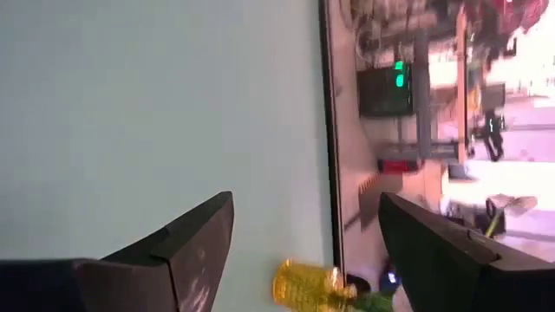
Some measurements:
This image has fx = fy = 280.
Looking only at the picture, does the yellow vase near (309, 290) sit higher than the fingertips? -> no
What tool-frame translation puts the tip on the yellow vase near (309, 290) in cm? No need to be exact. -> right: 3; down: 23; forward: 18
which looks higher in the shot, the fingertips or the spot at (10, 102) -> the spot at (10, 102)
